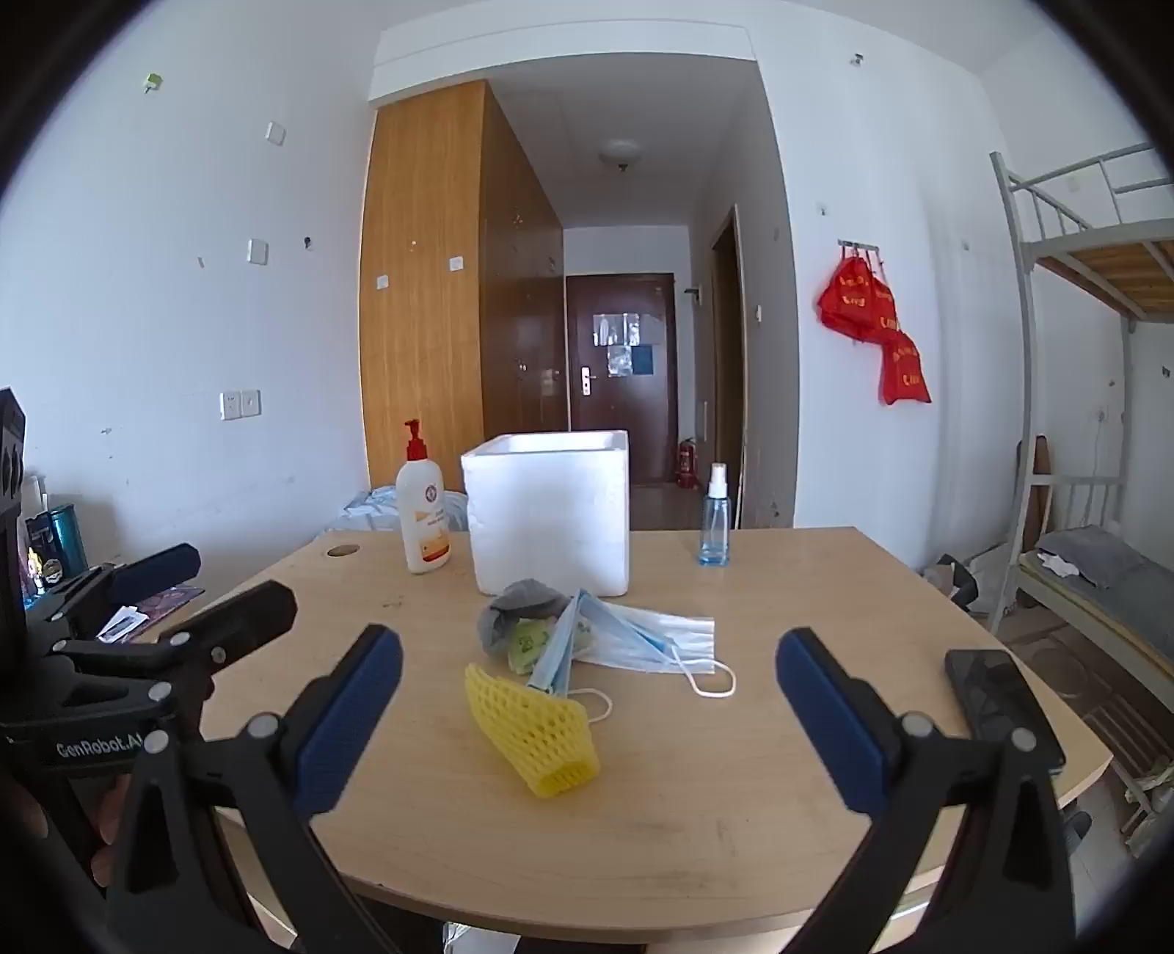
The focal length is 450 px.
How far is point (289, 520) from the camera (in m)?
1.341
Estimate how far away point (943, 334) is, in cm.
139.5
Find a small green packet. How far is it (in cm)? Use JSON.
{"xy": [527, 643], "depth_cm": 36.8}
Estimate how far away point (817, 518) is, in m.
1.658
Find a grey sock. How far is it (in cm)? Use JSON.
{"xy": [514, 604], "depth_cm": 36.5}
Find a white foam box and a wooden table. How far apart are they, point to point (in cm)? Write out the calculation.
White foam box: at (549, 511), depth ~ 45.6 cm
Wooden table: at (734, 808), depth ~ 20.2 cm
Difference across the image ~ 20.5 cm
Depth difference = 45.6 - 20.2 = 25.4 cm
Distance = sqrt(difference across the image**2 + depth difference**2) = sqrt(20.5**2 + 25.4**2) = 32.6 cm
